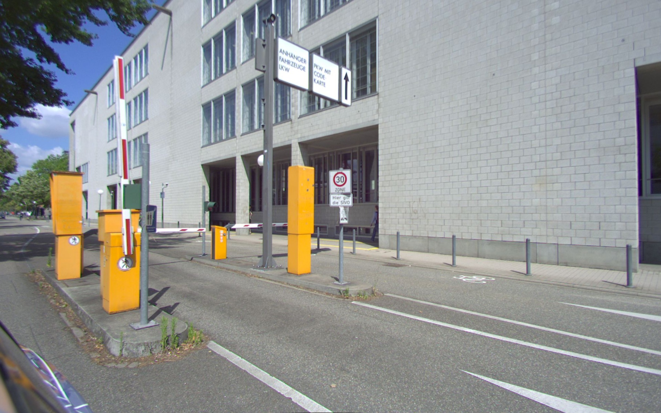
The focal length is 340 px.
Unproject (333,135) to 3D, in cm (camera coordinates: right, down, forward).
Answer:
(39, -315, 1583)

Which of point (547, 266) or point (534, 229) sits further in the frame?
point (534, 229)

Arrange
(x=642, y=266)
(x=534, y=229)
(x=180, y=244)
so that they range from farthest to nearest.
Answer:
(x=180, y=244)
(x=534, y=229)
(x=642, y=266)

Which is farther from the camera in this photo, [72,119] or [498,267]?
[72,119]

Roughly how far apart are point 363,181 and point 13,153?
131ft

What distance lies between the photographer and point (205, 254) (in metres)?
9.97

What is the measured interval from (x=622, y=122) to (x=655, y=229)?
143 inches

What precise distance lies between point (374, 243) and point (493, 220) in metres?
5.12

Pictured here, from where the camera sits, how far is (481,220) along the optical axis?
10561 millimetres

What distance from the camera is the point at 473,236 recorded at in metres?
10.7

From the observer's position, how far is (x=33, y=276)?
7.13m

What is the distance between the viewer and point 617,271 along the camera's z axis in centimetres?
764

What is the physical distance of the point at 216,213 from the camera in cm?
2796

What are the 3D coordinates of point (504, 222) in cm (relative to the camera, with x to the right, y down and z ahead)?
(526, 48, 1009)

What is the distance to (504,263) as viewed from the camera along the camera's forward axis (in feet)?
29.8

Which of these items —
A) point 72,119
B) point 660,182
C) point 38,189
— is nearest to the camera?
point 660,182

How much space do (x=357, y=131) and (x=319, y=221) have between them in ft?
19.9

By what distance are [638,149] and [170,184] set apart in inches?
1135

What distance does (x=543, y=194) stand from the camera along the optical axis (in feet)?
30.9

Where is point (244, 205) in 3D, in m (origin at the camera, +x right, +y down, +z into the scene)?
(-4.89, -0.01, 20.87)

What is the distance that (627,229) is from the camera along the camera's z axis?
8162 mm

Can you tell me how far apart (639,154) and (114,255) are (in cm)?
1418
